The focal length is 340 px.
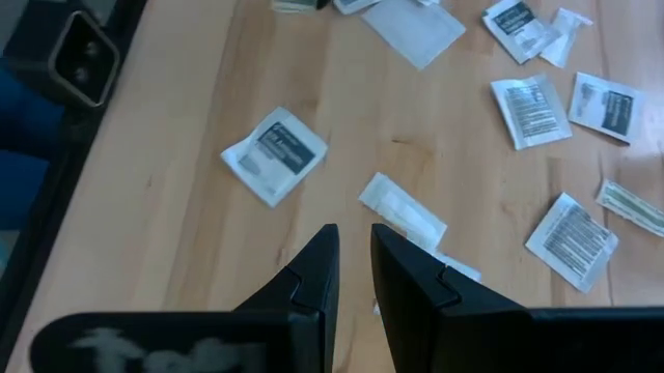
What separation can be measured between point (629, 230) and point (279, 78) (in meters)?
0.279

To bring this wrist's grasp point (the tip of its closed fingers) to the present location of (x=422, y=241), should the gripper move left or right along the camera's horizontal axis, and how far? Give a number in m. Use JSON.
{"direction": "right", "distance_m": 0.051}

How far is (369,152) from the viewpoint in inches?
9.38

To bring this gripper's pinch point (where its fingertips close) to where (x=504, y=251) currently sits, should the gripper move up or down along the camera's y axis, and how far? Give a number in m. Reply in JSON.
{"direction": "down", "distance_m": 0.028}

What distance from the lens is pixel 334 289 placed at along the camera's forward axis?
2.93 inches

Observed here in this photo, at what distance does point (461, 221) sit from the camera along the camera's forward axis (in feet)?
0.764

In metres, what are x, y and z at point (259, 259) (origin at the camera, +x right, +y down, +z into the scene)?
(-0.044, 0.047, 0.211)

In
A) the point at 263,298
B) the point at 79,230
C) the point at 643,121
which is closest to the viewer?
the point at 263,298

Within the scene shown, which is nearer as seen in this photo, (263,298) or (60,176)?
(263,298)

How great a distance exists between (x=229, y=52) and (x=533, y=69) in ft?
0.793

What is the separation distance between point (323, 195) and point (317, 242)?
0.448ft

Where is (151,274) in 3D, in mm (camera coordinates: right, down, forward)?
(-106, 54, 201)

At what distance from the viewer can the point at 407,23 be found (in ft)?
0.892

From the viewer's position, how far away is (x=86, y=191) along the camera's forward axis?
209mm

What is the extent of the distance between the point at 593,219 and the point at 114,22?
374 mm

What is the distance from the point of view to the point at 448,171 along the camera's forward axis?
0.793 feet

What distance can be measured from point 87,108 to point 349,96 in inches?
6.67

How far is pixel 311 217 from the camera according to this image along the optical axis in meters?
0.221

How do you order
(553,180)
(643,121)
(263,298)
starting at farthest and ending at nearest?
(643,121)
(553,180)
(263,298)

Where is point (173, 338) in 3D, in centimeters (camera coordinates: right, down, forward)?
(-1.6, 1.6, 3.5)

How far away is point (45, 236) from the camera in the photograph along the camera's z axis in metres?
0.200

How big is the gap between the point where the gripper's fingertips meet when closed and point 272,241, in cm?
11.7

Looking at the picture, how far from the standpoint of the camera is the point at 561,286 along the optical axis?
0.228 meters

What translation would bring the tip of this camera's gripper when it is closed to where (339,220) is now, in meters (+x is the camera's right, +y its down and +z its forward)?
(-0.004, 0.005, 0.114)

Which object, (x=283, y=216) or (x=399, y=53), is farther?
(x=399, y=53)

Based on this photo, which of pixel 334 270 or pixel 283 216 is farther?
pixel 283 216

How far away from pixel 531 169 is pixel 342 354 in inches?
7.41
